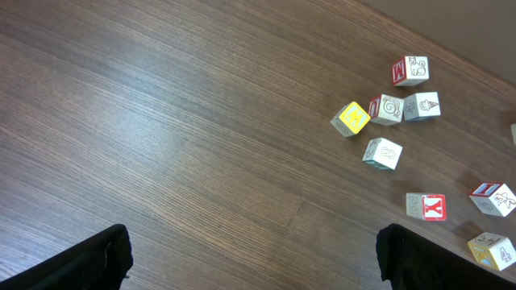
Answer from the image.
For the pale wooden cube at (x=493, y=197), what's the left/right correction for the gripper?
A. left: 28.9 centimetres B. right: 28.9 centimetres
B
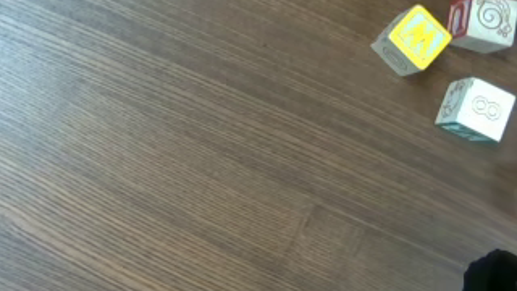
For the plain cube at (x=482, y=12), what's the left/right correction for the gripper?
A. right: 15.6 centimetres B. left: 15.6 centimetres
A
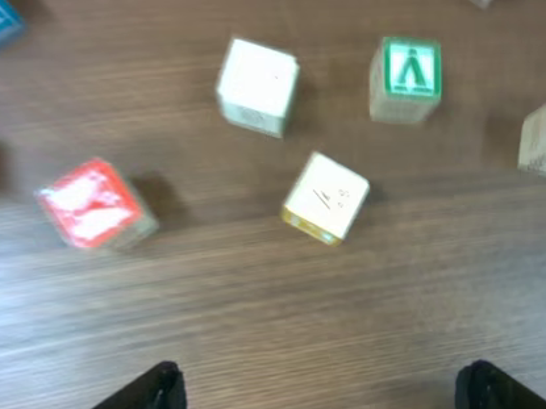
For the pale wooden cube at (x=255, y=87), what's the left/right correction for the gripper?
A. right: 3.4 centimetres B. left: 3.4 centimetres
B
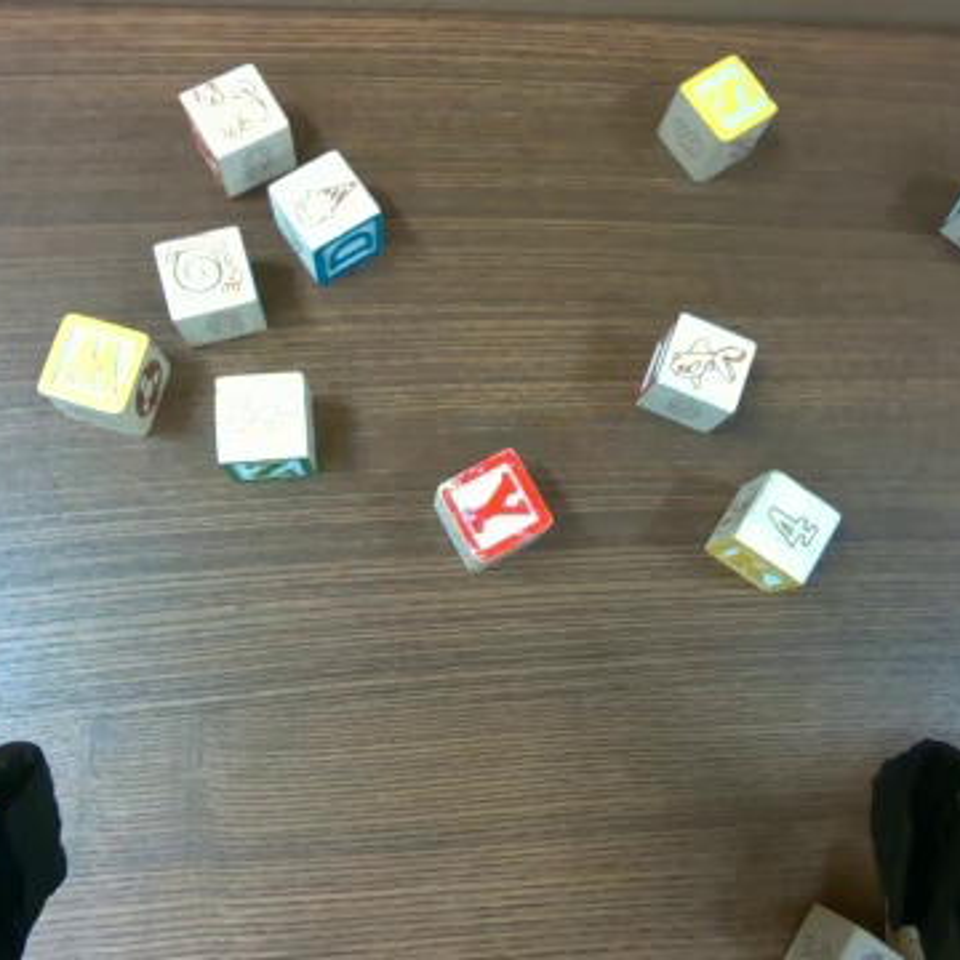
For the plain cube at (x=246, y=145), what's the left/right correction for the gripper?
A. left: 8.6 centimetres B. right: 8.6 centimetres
A
